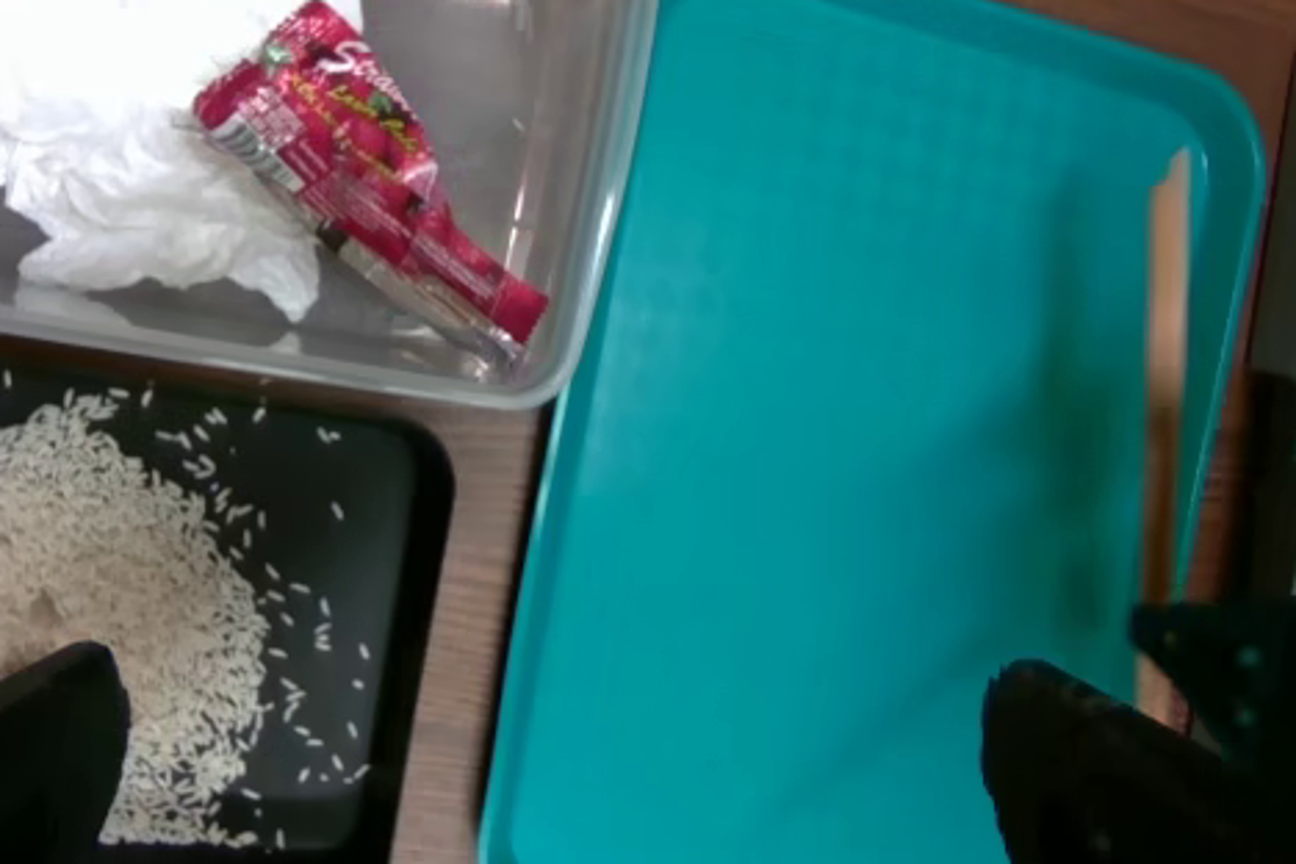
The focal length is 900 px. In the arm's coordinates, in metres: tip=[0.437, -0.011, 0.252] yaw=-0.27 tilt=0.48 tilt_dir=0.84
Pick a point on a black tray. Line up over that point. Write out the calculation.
Black tray: at (314, 458)
Going straight down, the gripper lands at: (403, 441)
Gap right in the picture: about -0.033 m
Gap up in the picture: about -0.006 m
Picture right, in the arm's axes = (cos(yaw), sin(yaw)) = (cos(-0.27), sin(-0.27)) = (0.964, -0.267)
Picture up, in the arm's axes = (-sin(yaw), cos(yaw)) = (0.267, 0.964)
Move = gap right * picture right + gap up * picture up = -0.033 * (0.964, -0.267) + (-0.006) * (0.267, 0.964) = (-0.033, 0.003) m
Goal = tip + move = (0.437, -0.011) + (-0.033, 0.003) = (0.404, -0.008) m
Length of the move = sqrt((-0.033)^2 + 0.003^2) = 0.033 m
Lined up already (within 0.02 m)? 0.033 >= 0.02, so no
